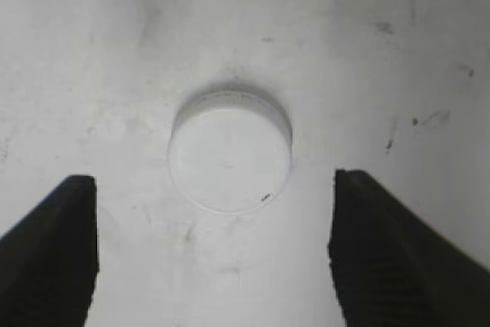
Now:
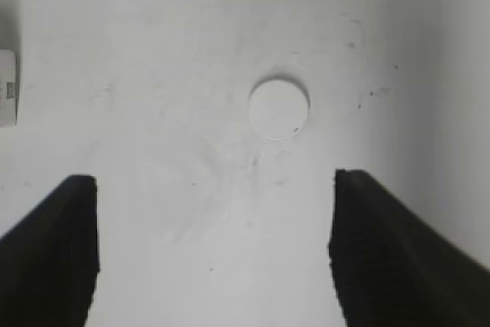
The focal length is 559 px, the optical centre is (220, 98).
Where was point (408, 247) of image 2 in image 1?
on the gripper
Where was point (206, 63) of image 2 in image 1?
[80, 58]
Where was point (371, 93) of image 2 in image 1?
[416, 120]
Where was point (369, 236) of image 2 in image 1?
on the gripper
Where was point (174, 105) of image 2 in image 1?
[24, 138]
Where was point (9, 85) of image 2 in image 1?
out of view
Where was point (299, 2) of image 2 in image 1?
out of view
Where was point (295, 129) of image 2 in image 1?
[264, 194]
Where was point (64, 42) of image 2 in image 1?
out of view
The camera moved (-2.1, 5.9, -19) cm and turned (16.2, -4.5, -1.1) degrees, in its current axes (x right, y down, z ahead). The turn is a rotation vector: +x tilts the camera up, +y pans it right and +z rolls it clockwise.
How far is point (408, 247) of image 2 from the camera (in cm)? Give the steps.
Same point in image 1: it moves with the camera, so can't triangulate
Depth ≈ 8.7 cm
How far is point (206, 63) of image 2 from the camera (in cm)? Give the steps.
Same point in image 1: (80, 58)
Lens distortion: small
With the camera's turn undone = (80, 58) rotated by (-16.2, 4.5, 1.1) degrees = (123, 215)
Parallax in y = 215 - 63 = 152 px
Pixels from centre = 215 - 98 = 117 px
Depth = (focal length × move down - pixels from centre × move ahead) / parallax = (559 × 5.9 - 117 × (-19)) / 152 = (3298.1 - (-2223)) / 152 = 5521.1 / 152 = 36.3 cm
